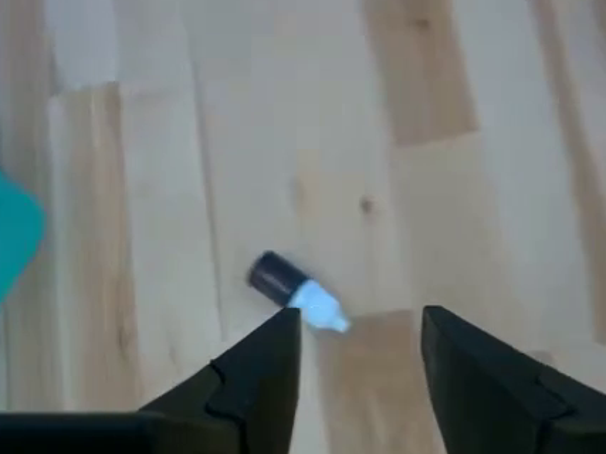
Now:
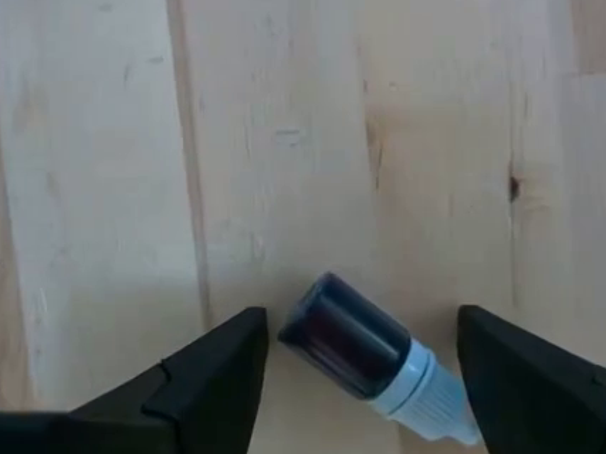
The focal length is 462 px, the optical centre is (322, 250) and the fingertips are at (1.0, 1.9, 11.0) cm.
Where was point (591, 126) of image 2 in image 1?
[403, 173]
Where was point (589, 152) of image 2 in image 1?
[403, 186]
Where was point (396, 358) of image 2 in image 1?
[292, 283]
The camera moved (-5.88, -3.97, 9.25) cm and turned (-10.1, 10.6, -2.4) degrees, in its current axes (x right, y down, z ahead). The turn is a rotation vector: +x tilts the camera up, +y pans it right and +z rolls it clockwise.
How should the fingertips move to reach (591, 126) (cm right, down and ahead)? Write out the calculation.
Match in image 1: (403, 173)
Lens distortion: small
Corrected for the turn = (403, 173) rotated by (10.1, -10.6, 2.4) degrees = (323, 89)
Disparity in x = 323 - 591 = -268 px
Pixels from centre = 323 - 322 = 1 px
Depth = (focal length * move right - pixels from centre * move ahead) / disparity = (462 * (-5.88) - 1 * 9.25) / (-268) = (-2716.56 - 9.25) / (-268) = -2725.81 / (-268) = 10.2 cm
Right of the camera = (x - centre x) * depth / focal length = (591 - 322) * 10.2 / 462 = 5.9 cm
Down from the camera = (y - centre y) * depth / focal length = (126 - 250) * 10.2 / 462 = -2.7 cm
Offset = (right, down, depth) - fingertips = (5.9, -2.7, 10.2) - (1.0, 1.9, 11.0) = (4.9, -4.6, -0.8) cm
Is that point where the fingertips would close? no
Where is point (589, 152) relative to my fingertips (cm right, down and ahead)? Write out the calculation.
Match in image 1: (403, 186)
Lens distortion: small
Corrected for the turn = (403, 186) rotated by (10.1, -10.6, 2.4) degrees = (322, 103)
Disparity in x = 322 - 589 = -267 px
Pixels from centre = 322 - 322 = 0 px
Depth = (focal length * move right - pixels from centre * move ahead) / disparity = (462 * (-5.88) - 0 * 9.25) / (-267) = (-2716.56 - 0) / (-267) = -2716.56 / (-267) = 10.2 cm
Right of the camera = (x - centre x) * depth / focal length = (589 - 322) * 10.2 / 462 = 5.9 cm
Down from the camera = (y - centre y) * depth / focal length = (152 - 250) * 10.2 / 462 = -2.2 cm
Offset = (right, down, depth) - fingertips = (5.9, -2.2, 10.2) - (1.0, 1.9, 11.0) = (4.9, -4.1, -0.8) cm
Is that point where the fingertips would close? no
